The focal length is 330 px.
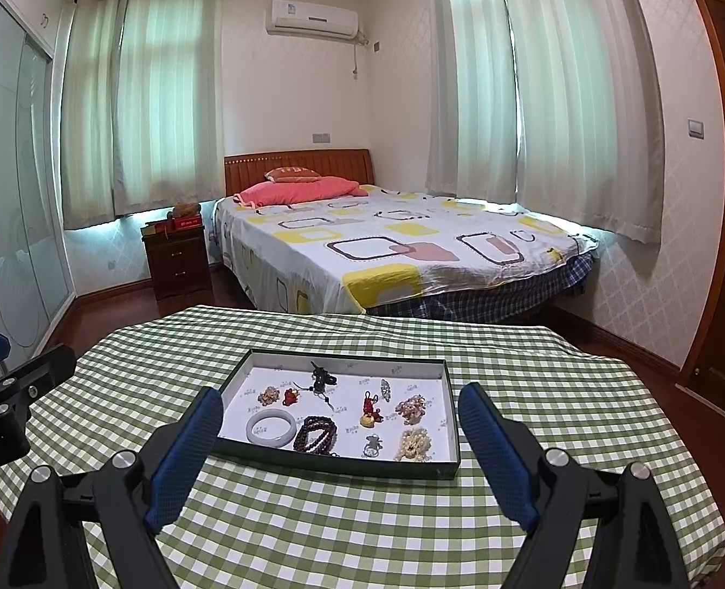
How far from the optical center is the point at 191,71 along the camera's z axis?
1.89 metres

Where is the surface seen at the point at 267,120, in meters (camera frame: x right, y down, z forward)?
(-0.785, -1.499, 2.475)

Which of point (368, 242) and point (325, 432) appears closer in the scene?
point (325, 432)

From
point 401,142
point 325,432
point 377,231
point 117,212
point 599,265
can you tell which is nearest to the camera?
point 325,432

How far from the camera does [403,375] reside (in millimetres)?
528

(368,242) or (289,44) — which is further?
(289,44)

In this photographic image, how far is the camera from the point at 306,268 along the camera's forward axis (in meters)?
0.92

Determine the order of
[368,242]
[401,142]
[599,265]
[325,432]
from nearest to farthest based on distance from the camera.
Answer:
1. [325,432]
2. [368,242]
3. [599,265]
4. [401,142]

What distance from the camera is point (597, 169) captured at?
1.25 m

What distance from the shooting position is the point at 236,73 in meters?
2.17

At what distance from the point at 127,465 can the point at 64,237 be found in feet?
9.51

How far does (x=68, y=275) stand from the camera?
186.7 centimetres

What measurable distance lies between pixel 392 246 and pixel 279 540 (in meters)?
0.89

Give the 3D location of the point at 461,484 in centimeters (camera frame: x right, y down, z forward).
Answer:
(12.0, 22.1, 33.1)

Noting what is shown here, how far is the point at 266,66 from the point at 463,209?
2.07 metres

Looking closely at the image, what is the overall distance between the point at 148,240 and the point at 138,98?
1.12 m

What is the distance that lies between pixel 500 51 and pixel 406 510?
7.223 ft

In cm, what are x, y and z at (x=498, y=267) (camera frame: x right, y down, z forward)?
(45.9, -9.2, 105.3)

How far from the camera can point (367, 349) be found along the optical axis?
1.974 ft

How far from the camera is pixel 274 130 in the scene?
2542 mm

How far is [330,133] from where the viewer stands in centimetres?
281.0

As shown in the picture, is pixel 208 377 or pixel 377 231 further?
pixel 377 231

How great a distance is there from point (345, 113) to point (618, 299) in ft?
8.85
